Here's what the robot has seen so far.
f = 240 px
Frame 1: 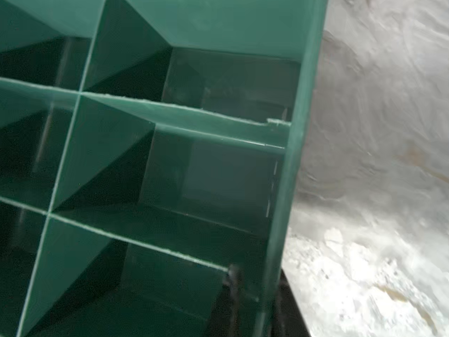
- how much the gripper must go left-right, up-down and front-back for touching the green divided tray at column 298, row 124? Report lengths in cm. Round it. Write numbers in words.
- Right two centimetres, up six centimetres and forward one centimetre
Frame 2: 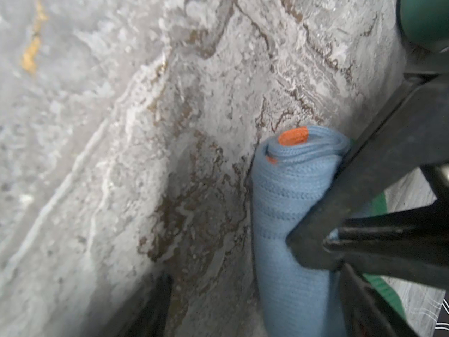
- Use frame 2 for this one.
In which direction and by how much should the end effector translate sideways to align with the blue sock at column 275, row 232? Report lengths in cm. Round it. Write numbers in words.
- Right one centimetre
